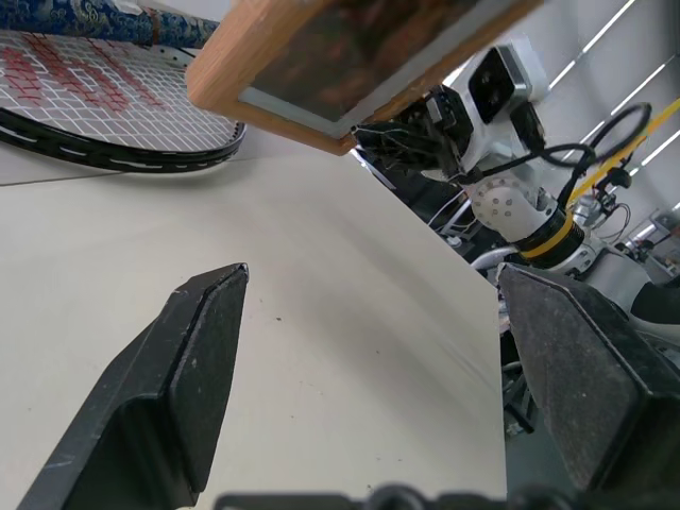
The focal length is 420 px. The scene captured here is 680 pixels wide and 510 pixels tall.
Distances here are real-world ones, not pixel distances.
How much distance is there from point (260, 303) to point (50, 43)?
1.062 ft

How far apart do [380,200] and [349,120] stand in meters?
0.389

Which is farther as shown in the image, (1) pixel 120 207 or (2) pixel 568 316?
(1) pixel 120 207

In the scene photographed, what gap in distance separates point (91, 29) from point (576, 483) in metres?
0.519

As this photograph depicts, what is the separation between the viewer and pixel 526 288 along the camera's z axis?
0.310 ft

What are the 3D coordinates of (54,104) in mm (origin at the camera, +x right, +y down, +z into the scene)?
(-222, -120, 325)

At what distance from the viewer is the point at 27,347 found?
0.668ft

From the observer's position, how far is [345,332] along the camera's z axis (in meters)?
0.371

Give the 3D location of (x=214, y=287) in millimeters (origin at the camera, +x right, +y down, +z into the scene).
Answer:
(-25, 6, 84)

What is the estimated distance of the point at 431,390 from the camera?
38.2 cm

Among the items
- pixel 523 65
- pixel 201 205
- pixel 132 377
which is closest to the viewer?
pixel 132 377

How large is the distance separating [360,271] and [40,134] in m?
0.317

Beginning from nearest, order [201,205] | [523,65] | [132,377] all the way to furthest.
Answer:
[132,377], [523,65], [201,205]

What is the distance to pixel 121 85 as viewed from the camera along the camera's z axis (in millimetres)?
415

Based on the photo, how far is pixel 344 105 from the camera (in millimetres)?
315

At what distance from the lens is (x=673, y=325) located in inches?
13.44

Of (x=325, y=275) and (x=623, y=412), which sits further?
(x=325, y=275)

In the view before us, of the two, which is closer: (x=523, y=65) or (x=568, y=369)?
(x=568, y=369)

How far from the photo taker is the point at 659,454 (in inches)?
2.38

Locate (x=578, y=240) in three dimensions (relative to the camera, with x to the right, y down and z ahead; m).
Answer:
(0.230, -0.015, 0.398)

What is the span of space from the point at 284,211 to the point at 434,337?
0.711 ft

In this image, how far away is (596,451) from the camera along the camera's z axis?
67 mm

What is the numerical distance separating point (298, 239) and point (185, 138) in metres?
0.150
